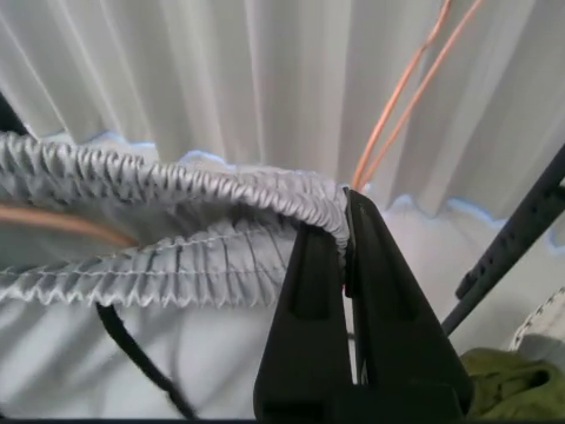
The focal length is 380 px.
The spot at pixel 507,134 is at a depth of 103.9 centimetres.
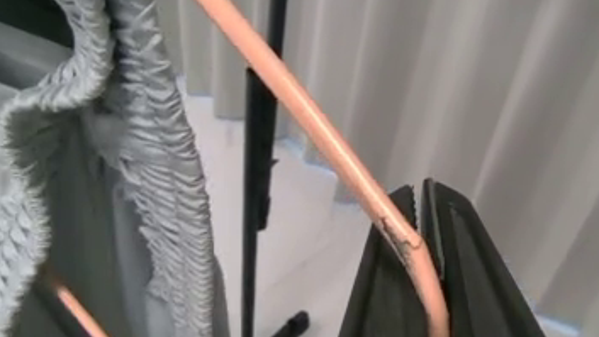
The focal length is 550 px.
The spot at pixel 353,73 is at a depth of 145.5 centimetres.
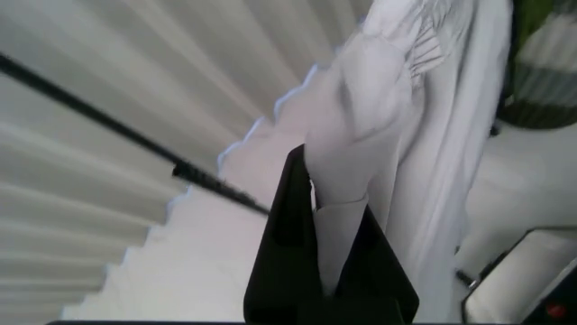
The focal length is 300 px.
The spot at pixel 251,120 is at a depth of 151.1 centimetres.
